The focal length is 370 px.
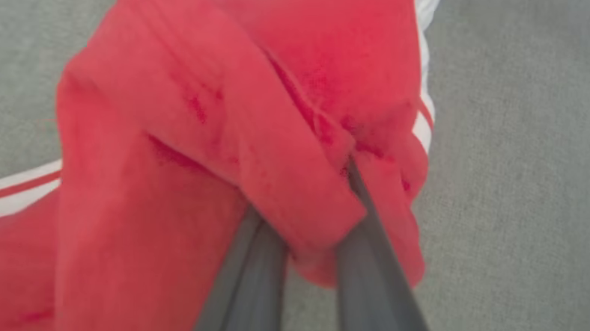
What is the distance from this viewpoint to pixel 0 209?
170 millimetres

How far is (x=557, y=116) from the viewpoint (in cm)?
20.8

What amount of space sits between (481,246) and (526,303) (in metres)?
0.037

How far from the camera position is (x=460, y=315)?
7.00 inches

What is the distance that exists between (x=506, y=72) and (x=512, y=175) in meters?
0.063

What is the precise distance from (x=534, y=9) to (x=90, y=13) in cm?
27.2

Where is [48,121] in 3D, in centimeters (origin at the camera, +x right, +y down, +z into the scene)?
(-11.8, -2.1, 18.2)

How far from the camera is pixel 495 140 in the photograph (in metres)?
0.198

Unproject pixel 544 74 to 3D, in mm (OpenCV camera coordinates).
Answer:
(156, -56, 212)

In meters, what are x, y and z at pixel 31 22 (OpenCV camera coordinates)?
(-0.142, -0.076, 0.195)

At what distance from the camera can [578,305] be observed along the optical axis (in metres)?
0.190

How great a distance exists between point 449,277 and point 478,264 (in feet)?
0.058

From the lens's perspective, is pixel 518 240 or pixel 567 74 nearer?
pixel 518 240

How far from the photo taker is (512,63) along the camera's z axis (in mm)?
208

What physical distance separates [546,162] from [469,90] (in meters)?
0.061

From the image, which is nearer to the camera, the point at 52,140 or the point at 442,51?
the point at 52,140

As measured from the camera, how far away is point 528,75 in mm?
209

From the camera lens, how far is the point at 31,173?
17.6 centimetres

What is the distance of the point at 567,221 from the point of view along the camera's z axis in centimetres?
19.8

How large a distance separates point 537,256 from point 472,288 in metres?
0.044
